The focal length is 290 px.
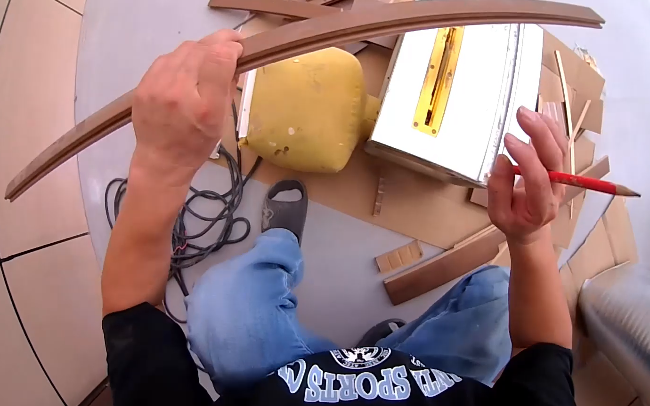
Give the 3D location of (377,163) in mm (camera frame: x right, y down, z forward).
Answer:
(132, -99, 727)

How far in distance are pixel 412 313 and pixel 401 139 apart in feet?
1.802

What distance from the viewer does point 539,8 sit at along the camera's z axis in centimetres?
20.5

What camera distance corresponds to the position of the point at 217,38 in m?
0.191

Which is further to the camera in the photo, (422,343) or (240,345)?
(422,343)

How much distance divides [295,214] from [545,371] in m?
0.620

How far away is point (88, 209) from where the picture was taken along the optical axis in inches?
31.39

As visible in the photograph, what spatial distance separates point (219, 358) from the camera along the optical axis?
0.253 metres

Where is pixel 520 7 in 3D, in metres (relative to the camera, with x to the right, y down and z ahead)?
(0.211, -0.210, 0.207)

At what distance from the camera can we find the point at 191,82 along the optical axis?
0.182 m

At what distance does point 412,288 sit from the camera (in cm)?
76.5

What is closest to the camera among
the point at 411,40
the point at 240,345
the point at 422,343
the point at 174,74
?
the point at 174,74

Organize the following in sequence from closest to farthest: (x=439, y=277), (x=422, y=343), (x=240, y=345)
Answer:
1. (x=240, y=345)
2. (x=422, y=343)
3. (x=439, y=277)

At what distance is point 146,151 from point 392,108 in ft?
1.232

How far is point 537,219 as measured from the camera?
20.8cm

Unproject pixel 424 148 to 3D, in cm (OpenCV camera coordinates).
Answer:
(16.6, -9.0, 46.2)

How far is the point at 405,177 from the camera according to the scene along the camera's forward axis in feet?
2.417

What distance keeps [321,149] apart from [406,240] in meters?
0.381

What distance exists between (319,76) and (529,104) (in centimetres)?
41.1

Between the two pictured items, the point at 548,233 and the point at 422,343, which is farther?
the point at 422,343

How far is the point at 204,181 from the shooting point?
0.751m

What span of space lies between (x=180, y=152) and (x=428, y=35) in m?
0.457

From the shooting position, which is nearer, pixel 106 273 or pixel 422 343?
pixel 106 273
